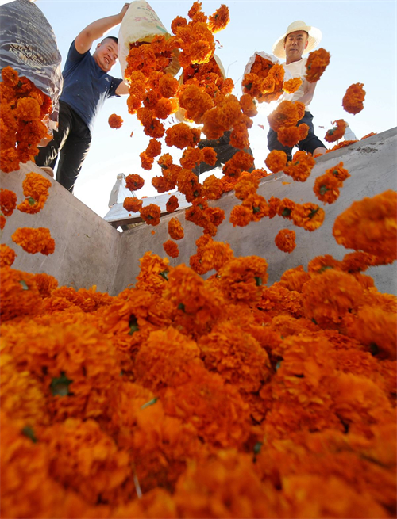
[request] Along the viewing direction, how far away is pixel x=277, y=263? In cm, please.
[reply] About 160.1cm.
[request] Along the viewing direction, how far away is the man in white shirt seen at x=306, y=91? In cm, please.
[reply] About 201.2cm.
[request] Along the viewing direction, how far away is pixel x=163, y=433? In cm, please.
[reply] About 60.8cm.
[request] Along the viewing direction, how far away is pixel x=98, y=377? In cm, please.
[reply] About 65.1cm.
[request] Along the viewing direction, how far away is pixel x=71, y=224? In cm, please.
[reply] About 175.9cm.
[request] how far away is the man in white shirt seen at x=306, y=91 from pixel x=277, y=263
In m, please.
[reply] About 1.190m.
